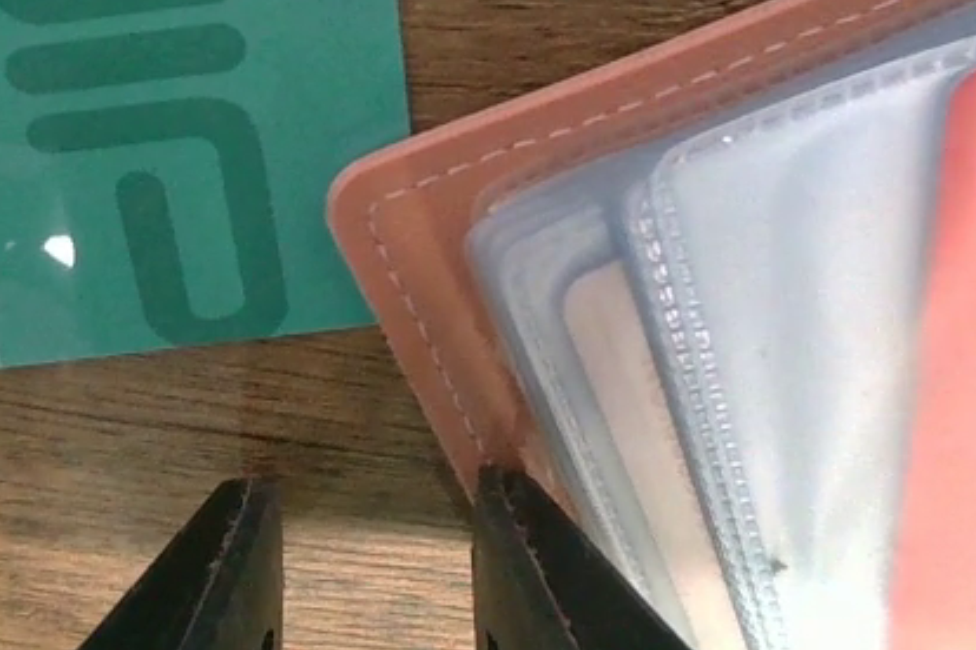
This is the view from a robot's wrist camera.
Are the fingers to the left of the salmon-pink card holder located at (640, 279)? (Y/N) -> Y
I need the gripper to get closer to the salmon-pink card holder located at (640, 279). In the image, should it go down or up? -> up
